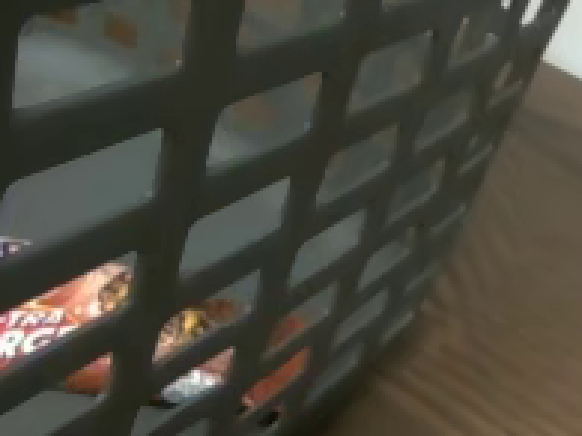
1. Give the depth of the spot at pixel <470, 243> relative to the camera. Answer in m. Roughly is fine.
0.44m
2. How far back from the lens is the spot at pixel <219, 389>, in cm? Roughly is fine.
23cm
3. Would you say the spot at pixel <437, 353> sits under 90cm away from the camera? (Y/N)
Y
